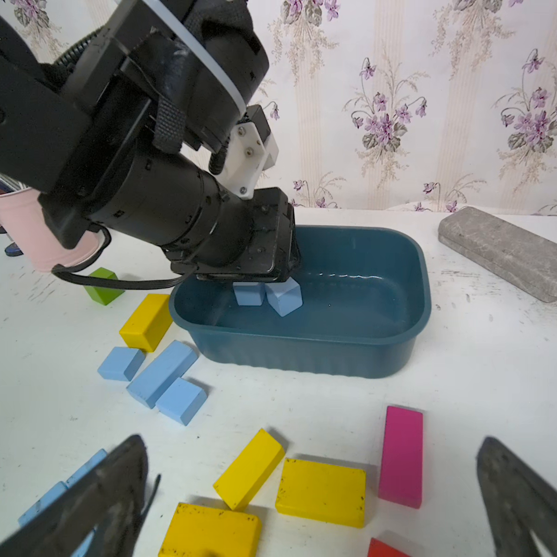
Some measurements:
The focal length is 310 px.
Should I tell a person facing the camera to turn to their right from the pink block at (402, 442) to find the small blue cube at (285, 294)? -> Yes
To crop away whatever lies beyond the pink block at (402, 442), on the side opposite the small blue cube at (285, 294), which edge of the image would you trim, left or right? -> Right
